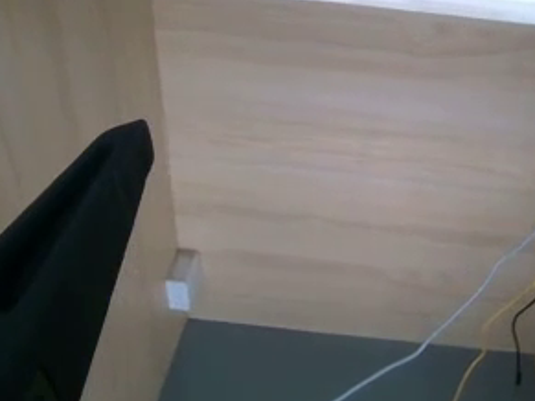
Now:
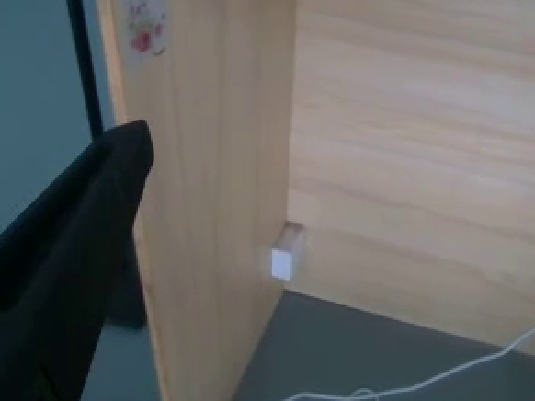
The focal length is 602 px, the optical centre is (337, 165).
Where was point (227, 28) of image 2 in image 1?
[65, 60]
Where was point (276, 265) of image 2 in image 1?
[172, 297]
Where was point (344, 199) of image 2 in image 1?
[236, 218]
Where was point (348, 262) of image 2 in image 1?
[249, 281]
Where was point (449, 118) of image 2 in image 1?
[332, 124]
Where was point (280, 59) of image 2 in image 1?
[142, 82]
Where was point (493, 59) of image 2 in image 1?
[369, 60]
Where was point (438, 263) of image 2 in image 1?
[342, 270]
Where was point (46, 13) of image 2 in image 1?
out of view
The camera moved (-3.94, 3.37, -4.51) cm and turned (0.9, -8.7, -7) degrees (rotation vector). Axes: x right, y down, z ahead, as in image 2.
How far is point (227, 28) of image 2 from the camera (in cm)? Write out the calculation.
Same point in image 1: (65, 60)
Lens distortion: small
With the camera's turn undone = (65, 60) rotated by (-0.9, 8.7, 7) degrees = (182, 50)
Shift in x = 182 - 227 = -45 px
Pixels from centre = 182 - 337 = -155 px
Depth = (focal length * move right - pixels from centre * move ahead) / shift = (602 * (-3.94) - (-155) * (-4.51)) / (-45) = (-2371.88 - 699.05) / (-45) = -3070.93 / (-45) = 68.2 cm
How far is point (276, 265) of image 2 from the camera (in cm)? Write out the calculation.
Same point in image 1: (172, 297)
Lens distortion: small
With the camera's turn undone = (172, 297) rotated by (-0.9, 8.7, 7) degrees = (252, 288)
Shift in x = 252 - 276 = -24 px
Pixels from centre = 252 - 337 = -85 px
Depth = (focal length * move right - pixels from centre * move ahead) / shift = (602 * (-3.94) - (-85) * (-4.51)) / (-24) = (-2371.88 - 383.35) / (-24) = -2755.23 / (-24) = 114.8 cm
